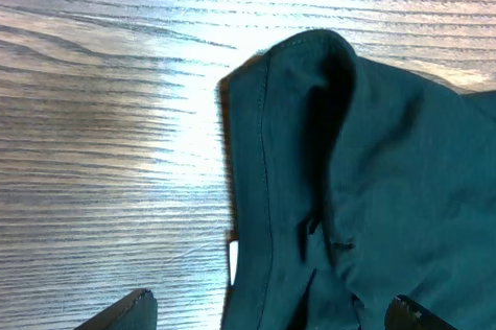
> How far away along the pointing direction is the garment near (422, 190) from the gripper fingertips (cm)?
10.8 cm
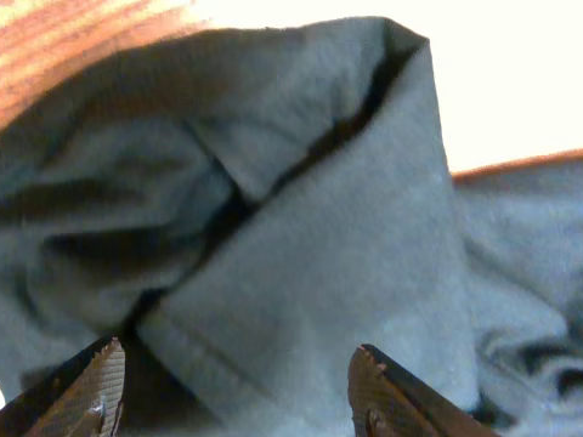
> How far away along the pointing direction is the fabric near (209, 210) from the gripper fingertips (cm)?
7.2 cm
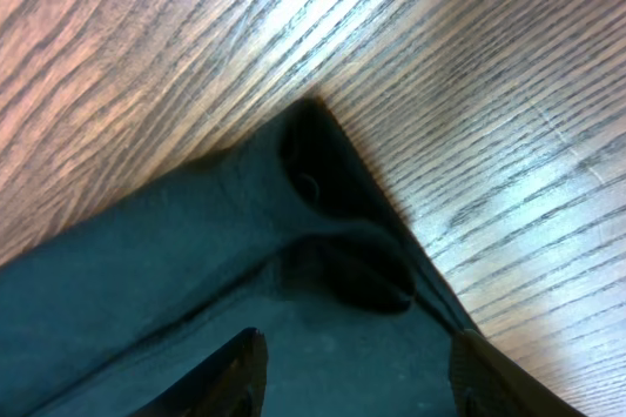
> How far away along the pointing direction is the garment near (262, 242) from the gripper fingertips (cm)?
6.1 cm
